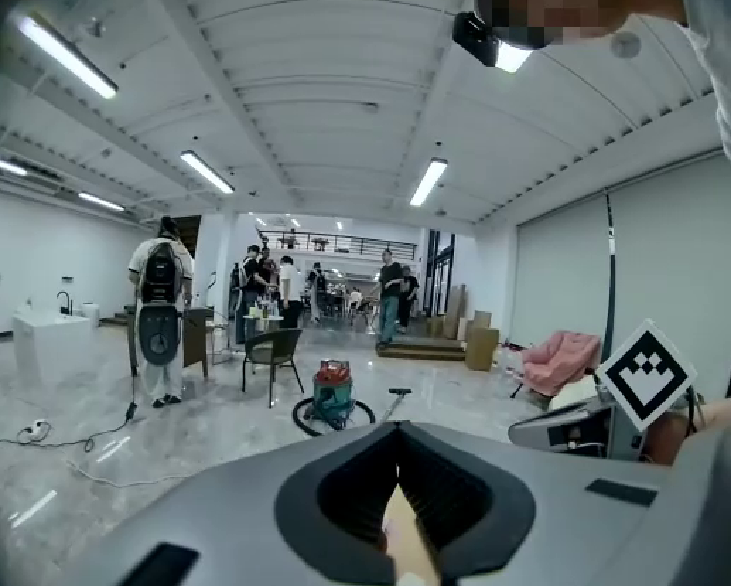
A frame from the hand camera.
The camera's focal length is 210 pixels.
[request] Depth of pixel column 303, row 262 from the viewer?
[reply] 537.1 cm
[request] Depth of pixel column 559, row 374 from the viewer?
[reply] 145.6 cm
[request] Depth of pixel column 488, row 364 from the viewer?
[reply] 301.9 cm
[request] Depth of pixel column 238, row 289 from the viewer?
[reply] 350.1 cm
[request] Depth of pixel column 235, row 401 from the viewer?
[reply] 162.9 cm
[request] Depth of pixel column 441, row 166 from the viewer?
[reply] 213.9 cm
